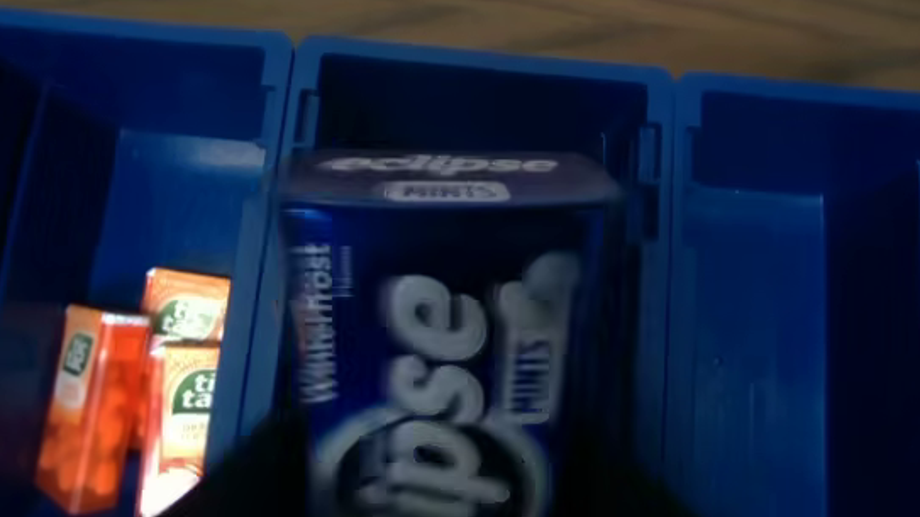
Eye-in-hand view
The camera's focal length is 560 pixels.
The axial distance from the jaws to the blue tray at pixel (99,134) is 12 cm.
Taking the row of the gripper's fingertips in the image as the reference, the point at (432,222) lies above it.
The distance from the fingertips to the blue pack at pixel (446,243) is 4 cm.
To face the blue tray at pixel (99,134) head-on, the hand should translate 13 cm to the left and 1 cm up.
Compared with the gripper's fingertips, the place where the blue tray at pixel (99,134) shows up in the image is higher.
